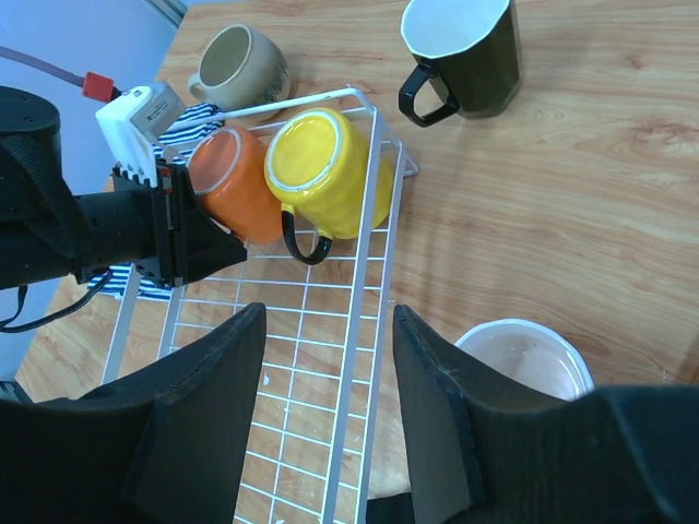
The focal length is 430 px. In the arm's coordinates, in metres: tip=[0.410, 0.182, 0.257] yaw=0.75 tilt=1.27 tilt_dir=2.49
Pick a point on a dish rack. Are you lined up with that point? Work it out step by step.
Dish rack: at (307, 468)
Going straight down, the gripper lands at: (475, 373)
Gap right in the image ≈ -0.163 m
Gap up in the image ≈ -0.080 m
Image right, in the arm's axes = (cos(yaw), sin(yaw)) = (cos(0.75), sin(0.75)) = (0.732, 0.682)
Image up, in the arm's axes = (-sin(yaw), cos(yaw)) = (-0.682, 0.732)
Move = gap right × image right + gap up × image up = -0.163 × (0.732, 0.682) + (-0.080) × (-0.682, 0.732) = (-0.065, -0.170) m
Target = tip + move = (0.410, 0.182) + (-0.065, -0.170) = (0.345, 0.012) m
Length of the move = √((-0.065)² + (-0.170)²) = 0.182 m
Lined up (within 0.02 m)? 0.182 ≥ 0.02, so no
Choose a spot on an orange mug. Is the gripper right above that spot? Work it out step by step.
Orange mug: at (226, 163)
Going straight down, the gripper lands at: (475, 373)
Gap right in the image ≈ -0.159 m
Gap up in the image ≈ 0.168 m
Image right, in the arm's axes = (cos(yaw), sin(yaw)) = (cos(0.75), sin(0.75)) = (0.732, 0.682)
Image up, in the arm's axes = (-sin(yaw), cos(yaw)) = (-0.682, 0.732)
Move = gap right × image right + gap up × image up = -0.159 × (0.732, 0.682) + 0.168 × (-0.682, 0.732) = (-0.231, 0.015) m
Target = tip + move = (0.410, 0.182) + (-0.231, 0.015) = (0.179, 0.197) m
Length of the move = √((-0.231)² + 0.015²) = 0.231 m
Lined up (within 0.02 m)? 0.231 ≥ 0.02, so no
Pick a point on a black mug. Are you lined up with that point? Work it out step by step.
Black mug: at (462, 43)
Going straight down, the gripper lands at: (475, 373)
Gap right in the image ≈ 0.039 m (measured in the arm's xy plane; from this camera angle, the point appears left of the landing spot)
Gap up in the image ≈ 0.225 m
Image right, in the arm's axes = (cos(yaw), sin(yaw)) = (cos(0.75), sin(0.75)) = (0.732, 0.682)
Image up, in the arm's axes = (-sin(yaw), cos(yaw)) = (-0.682, 0.732)
Move = gap right × image right + gap up × image up = 0.039 × (0.732, 0.682) + 0.225 × (-0.682, 0.732) = (-0.125, 0.191) m
Target = tip + move = (0.410, 0.182) + (-0.125, 0.191) = (0.285, 0.373) m
Length of the move = √((-0.125)² + 0.191²) = 0.228 m
Lined up (within 0.02 m)? 0.228 ≥ 0.02, so no
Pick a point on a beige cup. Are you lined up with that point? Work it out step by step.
Beige cup: at (244, 70)
Going straight down, the gripper lands at: (475, 373)
Gap right in the image ≈ -0.201 m
Gap up in the image ≈ 0.329 m
Image right, in the arm's axes = (cos(yaw), sin(yaw)) = (cos(0.75), sin(0.75)) = (0.732, 0.682)
Image up, in the arm's axes = (-sin(yaw), cos(yaw)) = (-0.682, 0.732)
Move = gap right × image right + gap up × image up = -0.201 × (0.732, 0.682) + 0.329 × (-0.682, 0.732) = (-0.372, 0.104) m
Target = tip + move = (0.410, 0.182) + (-0.372, 0.104) = (0.038, 0.286) m
Length of the move = √((-0.372)² + 0.104²) = 0.386 m
Lined up (within 0.02 m)? 0.386 ≥ 0.02, so no
